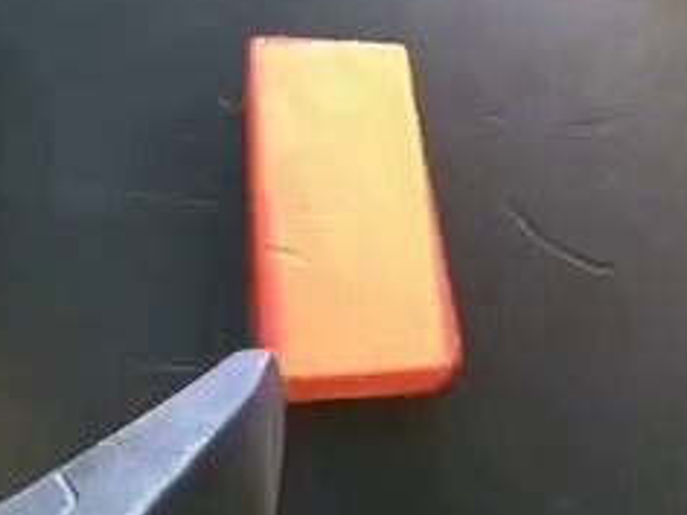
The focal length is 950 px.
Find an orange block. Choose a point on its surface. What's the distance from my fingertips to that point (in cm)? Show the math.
Where the fingertips would meet: pixel (512, 389), depth ≈ 10.9 cm
Orange block: pixel (350, 277), depth ≈ 15.0 cm
Forward = object depth − fingertip depth = 15.0 − 10.9 = 4.1 cm
Right of the fingertips ≈ -2.1 cm
Down from the fingertips ≈ -1.1 cm
Distance = √(forward² + right² + down²) = √(4.1² + (-2.1)² + (-1.1)²) = 4.7 cm
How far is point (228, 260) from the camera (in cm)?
16.1
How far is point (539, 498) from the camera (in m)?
0.158
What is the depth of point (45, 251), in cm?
15.4
